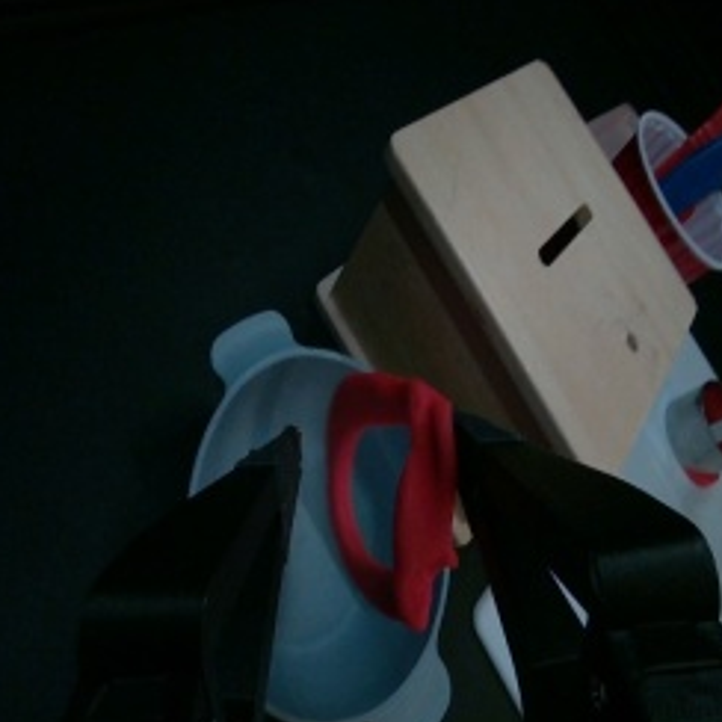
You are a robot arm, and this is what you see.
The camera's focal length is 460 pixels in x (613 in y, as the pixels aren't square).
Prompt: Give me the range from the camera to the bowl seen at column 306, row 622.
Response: 8.9 inches

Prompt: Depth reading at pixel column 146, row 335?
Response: 9.6 inches

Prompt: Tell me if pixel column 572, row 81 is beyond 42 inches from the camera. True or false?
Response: False

